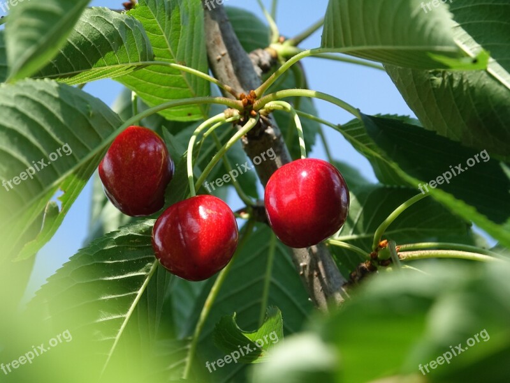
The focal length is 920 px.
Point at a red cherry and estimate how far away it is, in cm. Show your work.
Location: (306, 202)
Endpoints: (287, 245), (324, 161)
Size in the image = √((324 − 287)² + (245 − 161)²) = 92 px
True size ≈ 2.4 cm
Distance from the camera = focal length × true size ÷ size in the image = 920 × 2.4 ÷ 92 = 24.0 cm
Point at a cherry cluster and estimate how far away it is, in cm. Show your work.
Location: (211, 218)
Endpoints: (106, 193), (345, 218)
Size in the image = √((345 − 106)² + (218 − 193)²) = 240 px
True size ≈ 6.3 cm
Distance from the camera = focal length × true size ÷ size in the image = 920 × 6.3 ÷ 240 = 24.1 cm
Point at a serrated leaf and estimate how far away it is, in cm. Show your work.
Location: (108, 293)
Endpoints: (70, 356), (153, 221)
Size in the image = √((153 − 70)² + (356 − 221)²) = 158 px
True size ≈ 4.5 cm
Distance from the camera = focal length × true size ÷ size in the image = 920 × 4.5 ÷ 158 = 26.2 cm
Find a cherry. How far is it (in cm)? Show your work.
Location: (136, 172)
Endpoints: (135, 216), (138, 126)
Size in the image = √((138 − 135)² + (216 − 126)²) = 90 px
True size ≈ 2.5 cm
Distance from the camera = focal length × true size ÷ size in the image = 920 × 2.5 ÷ 90 = 25.6 cm
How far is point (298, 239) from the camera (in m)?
0.239
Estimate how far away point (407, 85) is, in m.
0.247
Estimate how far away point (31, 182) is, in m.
0.221
